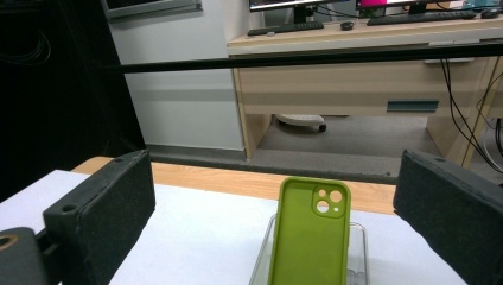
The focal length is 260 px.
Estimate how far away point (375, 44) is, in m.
1.14
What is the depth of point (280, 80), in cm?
141.0
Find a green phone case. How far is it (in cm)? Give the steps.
Pixel: (311, 229)
Edge pixels: (274, 230), (347, 235)
Apparent size = sqrt((347 - 274)^2 + (235 - 230)^2) = 73 px
Physical size ≈ 7.5 cm
Distance from the camera = focal length * physical size / apparent size = 260 * 7.5 / 73 = 26.7 cm
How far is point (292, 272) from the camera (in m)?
0.26
